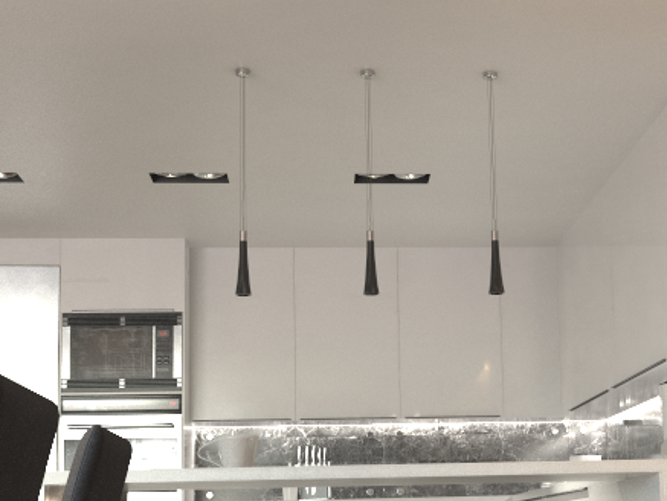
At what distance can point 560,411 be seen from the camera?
786 centimetres

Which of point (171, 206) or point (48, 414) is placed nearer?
point (48, 414)

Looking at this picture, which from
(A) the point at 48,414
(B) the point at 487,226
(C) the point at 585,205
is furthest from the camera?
(B) the point at 487,226

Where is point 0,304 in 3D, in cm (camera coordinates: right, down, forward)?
(-185, 31, 772)

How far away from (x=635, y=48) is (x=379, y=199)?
2333 millimetres

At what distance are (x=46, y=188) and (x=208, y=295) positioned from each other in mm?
1520

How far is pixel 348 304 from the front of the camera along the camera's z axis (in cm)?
799

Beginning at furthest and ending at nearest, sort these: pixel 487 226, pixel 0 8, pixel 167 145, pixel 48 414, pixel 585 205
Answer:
pixel 487 226 → pixel 585 205 → pixel 167 145 → pixel 0 8 → pixel 48 414

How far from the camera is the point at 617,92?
5298 mm

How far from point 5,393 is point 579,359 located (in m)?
6.05

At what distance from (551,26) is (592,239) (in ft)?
8.19

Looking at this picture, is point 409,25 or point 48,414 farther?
point 409,25

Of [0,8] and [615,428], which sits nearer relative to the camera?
[0,8]

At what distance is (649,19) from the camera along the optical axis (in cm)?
456

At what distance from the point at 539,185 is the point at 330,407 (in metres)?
2.01

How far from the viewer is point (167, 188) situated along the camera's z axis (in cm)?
674

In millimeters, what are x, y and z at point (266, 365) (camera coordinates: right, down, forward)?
(-388, 677, 7911)

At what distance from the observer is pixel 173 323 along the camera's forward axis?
7714 mm

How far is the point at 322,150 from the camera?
240 inches

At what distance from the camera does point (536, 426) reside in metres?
8.17

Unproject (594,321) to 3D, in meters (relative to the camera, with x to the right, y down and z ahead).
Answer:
(1.36, 0.37, 6.91)

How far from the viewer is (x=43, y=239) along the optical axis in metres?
7.80

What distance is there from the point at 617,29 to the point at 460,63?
0.62m
